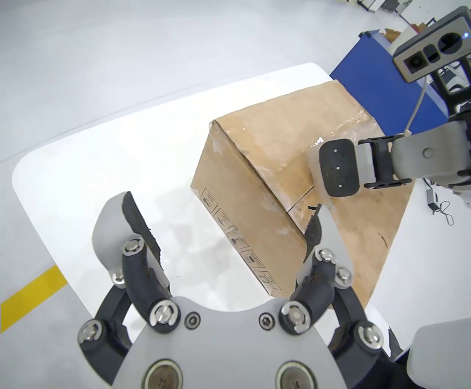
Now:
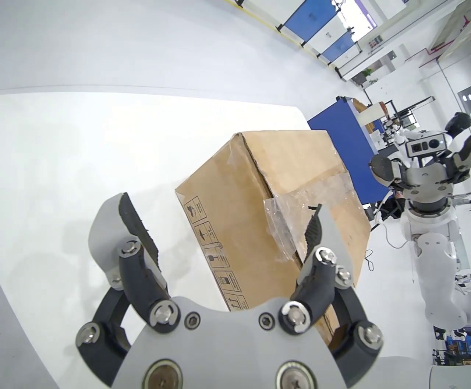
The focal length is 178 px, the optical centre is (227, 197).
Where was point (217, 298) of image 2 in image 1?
[248, 276]
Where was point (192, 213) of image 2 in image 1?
[207, 203]
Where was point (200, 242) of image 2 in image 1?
[222, 228]
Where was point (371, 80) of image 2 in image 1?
[405, 2]
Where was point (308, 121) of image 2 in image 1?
[331, 72]
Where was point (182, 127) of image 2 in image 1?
[186, 126]
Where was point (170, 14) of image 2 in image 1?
[165, 17]
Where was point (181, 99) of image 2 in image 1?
[180, 100]
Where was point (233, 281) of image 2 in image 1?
[256, 258]
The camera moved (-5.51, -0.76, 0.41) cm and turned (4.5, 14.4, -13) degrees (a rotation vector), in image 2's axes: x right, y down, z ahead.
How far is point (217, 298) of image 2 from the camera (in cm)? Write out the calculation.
Same point in image 1: (248, 276)
Lens distortion: small
Without the rotation = (248, 276) rotated by (-4.5, -14.4, 13) degrees = (182, 292)
Shift in x = 182 - 217 = -35 px
Pixels from centre = 182 - 227 = -45 px
Depth = (focal length * move right - pixels from centre * move ahead) / shift = (178 * (-5.51) - (-45) * 0.41) / (-35) = (-980.78 - (-18.45)) / (-35) = -962.33 / (-35) = 27.5 cm
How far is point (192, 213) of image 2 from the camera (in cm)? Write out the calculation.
Same point in image 1: (207, 203)
Lens distortion: small
Without the rotation = (207, 203) rotated by (-4.5, -14.4, 13) degrees = (157, 208)
Shift in x = 157 - 192 = -35 px
Pixels from centre = 157 - 227 = -70 px
Depth = (focal length * move right - pixels from centre * move ahead) / shift = (178 * (-5.51) - (-70) * 0.41) / (-35) = (-980.78 - (-28.7)) / (-35) = -952.08 / (-35) = 27.2 cm
